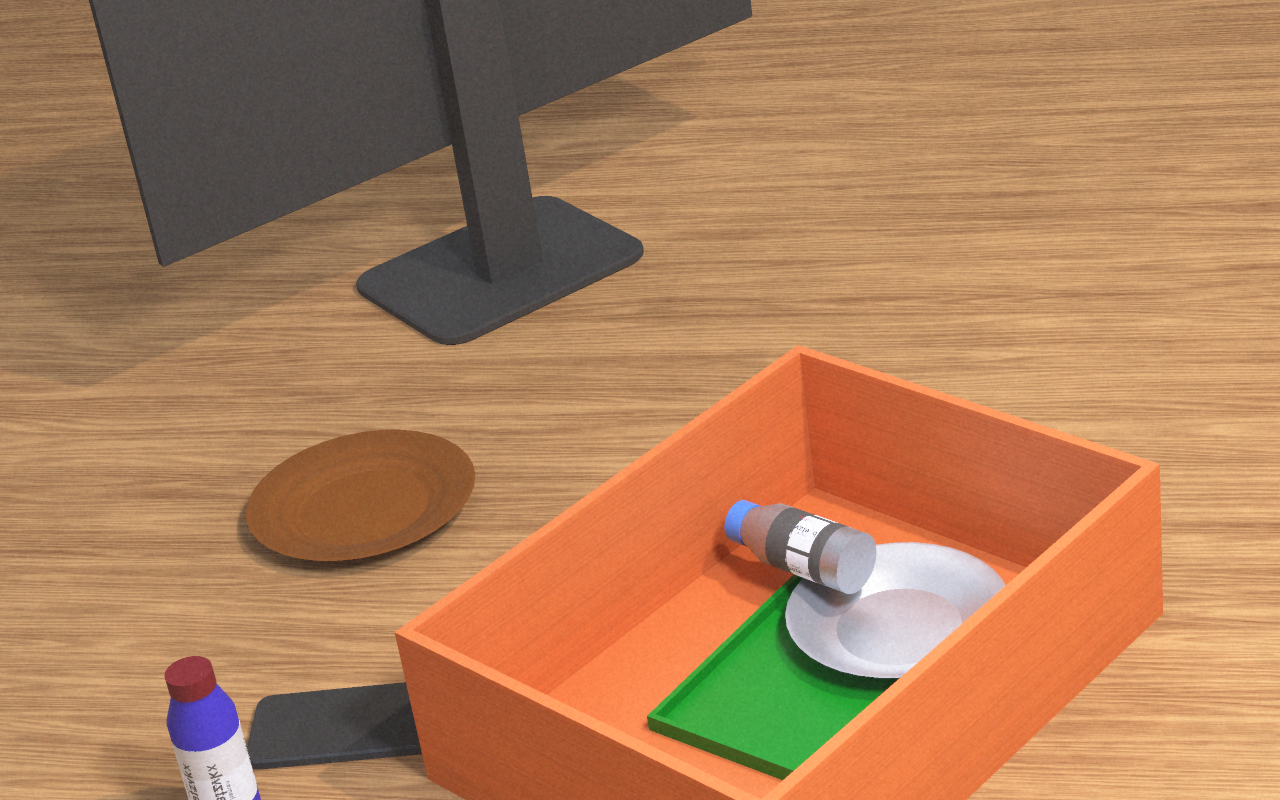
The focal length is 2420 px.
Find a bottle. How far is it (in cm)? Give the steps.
Pixel: (207, 734)
Edges: (172, 742), (239, 723)
Size in the image = sqrt((239 - 172)**2 + (742 - 723)**2) = 70 px
True size ~ 4.2 cm
Depth = focal length * true size / size in the image = 2420 * 4.2 / 70 = 145.2 cm
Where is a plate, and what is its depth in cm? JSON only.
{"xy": [891, 609], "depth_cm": 164.5}
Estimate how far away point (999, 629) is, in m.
1.461
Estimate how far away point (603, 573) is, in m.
1.636
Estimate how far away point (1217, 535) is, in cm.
168.5
